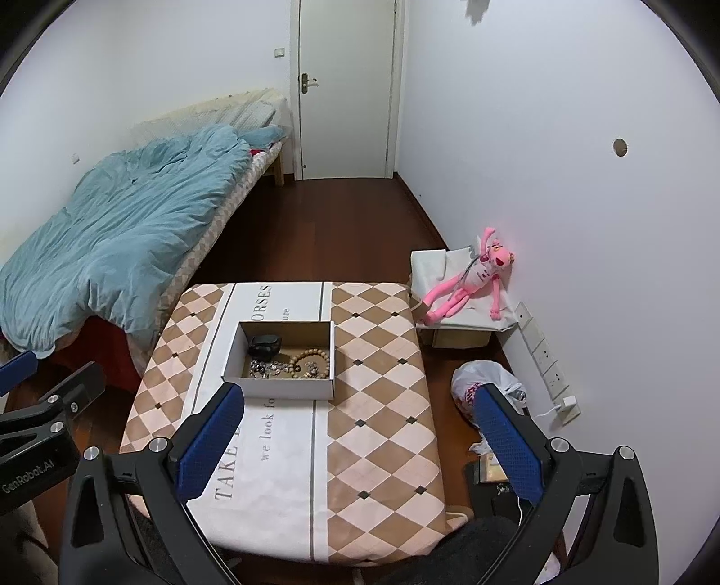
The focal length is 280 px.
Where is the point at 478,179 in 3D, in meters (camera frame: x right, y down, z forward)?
(0.514, -0.543, 1.022)

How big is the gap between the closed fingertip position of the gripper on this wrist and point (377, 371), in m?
0.373

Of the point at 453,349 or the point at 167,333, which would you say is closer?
the point at 167,333

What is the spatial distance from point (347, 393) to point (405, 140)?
2.196 metres

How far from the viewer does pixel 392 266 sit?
4.808ft

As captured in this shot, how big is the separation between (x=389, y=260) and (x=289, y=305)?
3.241 feet

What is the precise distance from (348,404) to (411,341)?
0.593 ft

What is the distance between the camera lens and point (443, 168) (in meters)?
1.377

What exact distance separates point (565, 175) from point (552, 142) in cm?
11.1

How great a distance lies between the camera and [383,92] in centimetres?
183.0

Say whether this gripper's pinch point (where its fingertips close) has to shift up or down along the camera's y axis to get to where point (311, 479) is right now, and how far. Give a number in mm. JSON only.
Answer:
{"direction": "down", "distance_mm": 219}

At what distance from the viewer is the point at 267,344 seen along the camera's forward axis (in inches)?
18.23

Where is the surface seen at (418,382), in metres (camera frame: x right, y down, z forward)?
(0.107, 0.135, 0.475)

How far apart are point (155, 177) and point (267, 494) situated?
5.757ft

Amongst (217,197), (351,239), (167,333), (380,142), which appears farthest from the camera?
(380,142)

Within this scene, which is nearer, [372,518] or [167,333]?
[372,518]

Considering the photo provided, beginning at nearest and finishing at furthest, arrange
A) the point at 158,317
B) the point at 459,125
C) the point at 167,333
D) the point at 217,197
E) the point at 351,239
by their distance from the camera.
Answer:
the point at 167,333 < the point at 158,317 < the point at 217,197 < the point at 459,125 < the point at 351,239

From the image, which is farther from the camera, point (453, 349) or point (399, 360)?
point (453, 349)

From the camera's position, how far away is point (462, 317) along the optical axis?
932 mm

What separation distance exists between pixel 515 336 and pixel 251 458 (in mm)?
902

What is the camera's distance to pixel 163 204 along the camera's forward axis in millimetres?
773

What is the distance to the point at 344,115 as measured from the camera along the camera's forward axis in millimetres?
1978

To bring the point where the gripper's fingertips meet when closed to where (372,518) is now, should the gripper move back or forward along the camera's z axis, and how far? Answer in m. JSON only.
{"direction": "forward", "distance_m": 0.179}

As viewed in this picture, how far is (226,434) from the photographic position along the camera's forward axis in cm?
8.8

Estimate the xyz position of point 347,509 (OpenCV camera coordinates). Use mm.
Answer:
(-15, 288, 317)

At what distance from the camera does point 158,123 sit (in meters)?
1.592

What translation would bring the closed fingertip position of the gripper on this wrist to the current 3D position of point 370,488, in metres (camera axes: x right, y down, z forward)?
(0.017, 0.229, 0.212)
